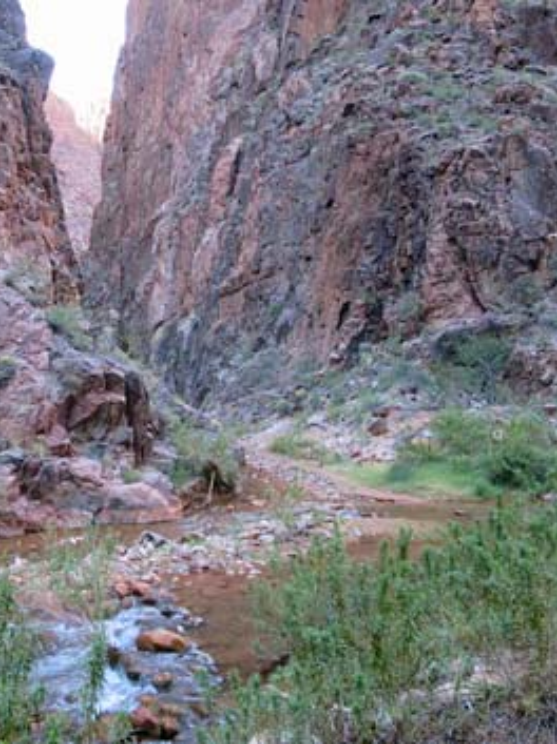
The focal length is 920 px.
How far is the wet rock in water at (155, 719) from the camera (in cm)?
488.7
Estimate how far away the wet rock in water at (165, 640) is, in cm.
651.0
